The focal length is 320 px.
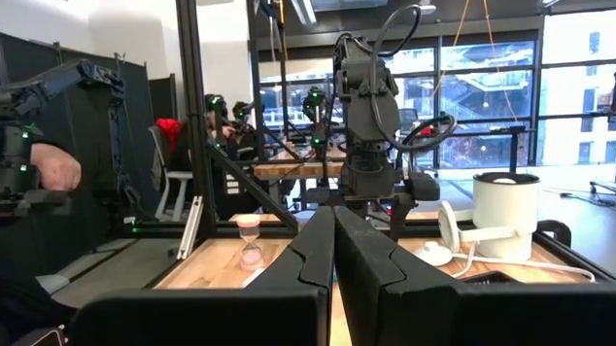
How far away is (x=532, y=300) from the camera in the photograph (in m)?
0.035

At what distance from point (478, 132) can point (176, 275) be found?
4.242m

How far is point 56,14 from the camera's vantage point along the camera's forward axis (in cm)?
307.4

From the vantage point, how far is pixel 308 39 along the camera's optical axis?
3.929m

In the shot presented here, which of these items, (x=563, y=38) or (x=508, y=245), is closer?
(x=508, y=245)

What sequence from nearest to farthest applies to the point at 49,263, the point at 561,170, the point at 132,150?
1. the point at 49,263
2. the point at 132,150
3. the point at 561,170

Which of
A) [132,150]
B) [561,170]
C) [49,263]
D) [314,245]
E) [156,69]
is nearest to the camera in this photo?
[314,245]

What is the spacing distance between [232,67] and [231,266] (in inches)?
126.07

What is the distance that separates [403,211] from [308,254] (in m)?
0.404

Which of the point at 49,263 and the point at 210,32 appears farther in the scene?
the point at 210,32

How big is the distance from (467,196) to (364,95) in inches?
139.94

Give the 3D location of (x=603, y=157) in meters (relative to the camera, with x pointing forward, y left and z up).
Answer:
(3.840, -3.614, 0.183)

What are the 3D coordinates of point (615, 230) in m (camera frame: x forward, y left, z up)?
(2.527, -2.461, -0.463)

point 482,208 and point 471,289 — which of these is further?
point 482,208

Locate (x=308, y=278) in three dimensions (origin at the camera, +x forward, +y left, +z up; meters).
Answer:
(0.062, 0.000, -0.020)

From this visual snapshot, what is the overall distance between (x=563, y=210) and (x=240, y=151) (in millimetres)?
3113

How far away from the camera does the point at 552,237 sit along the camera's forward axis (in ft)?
2.056

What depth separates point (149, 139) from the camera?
3.475 m

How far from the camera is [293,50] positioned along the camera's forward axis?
13.097 ft

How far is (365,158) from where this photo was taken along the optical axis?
1.421 ft

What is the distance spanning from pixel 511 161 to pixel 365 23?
2.531 m

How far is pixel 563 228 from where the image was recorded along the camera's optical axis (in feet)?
2.097

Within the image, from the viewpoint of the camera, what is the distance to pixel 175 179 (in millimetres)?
2171
